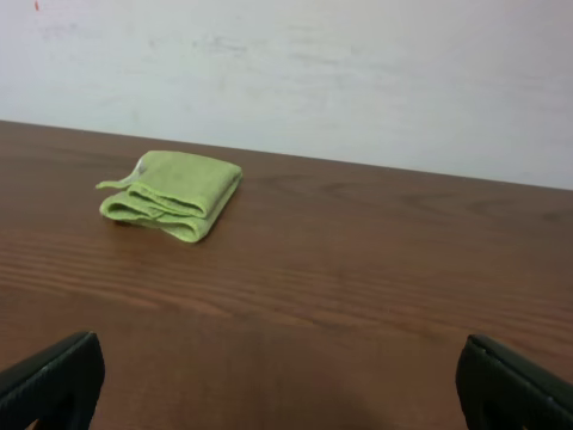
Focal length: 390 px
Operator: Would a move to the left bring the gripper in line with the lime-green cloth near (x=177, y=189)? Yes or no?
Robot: Yes
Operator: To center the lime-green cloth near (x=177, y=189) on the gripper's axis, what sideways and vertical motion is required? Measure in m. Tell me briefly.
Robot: Shift 0.108 m left and 0.085 m down.
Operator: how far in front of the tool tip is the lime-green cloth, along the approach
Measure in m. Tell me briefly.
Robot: Around 0.314 m to go.
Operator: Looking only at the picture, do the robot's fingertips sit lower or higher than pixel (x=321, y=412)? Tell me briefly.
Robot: The robot's fingertips are higher in the picture.
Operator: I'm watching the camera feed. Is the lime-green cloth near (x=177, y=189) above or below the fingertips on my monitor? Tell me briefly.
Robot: In the camera image, the lime-green cloth near (x=177, y=189) is above the fingertips.
